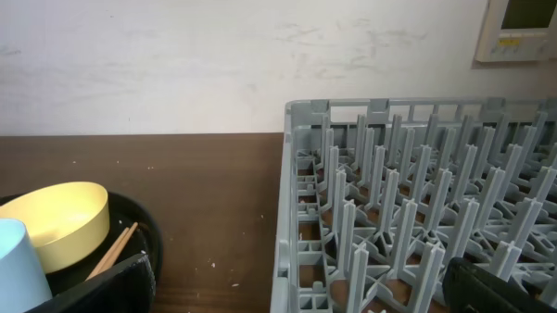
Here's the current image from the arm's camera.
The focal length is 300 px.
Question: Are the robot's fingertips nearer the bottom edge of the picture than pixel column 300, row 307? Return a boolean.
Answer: False

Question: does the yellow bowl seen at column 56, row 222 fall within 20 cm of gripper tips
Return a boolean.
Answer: False

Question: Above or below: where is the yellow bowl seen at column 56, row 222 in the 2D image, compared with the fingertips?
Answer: Above

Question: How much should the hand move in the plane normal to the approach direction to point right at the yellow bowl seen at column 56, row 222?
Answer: 29.3 cm left, then 14.9 cm down

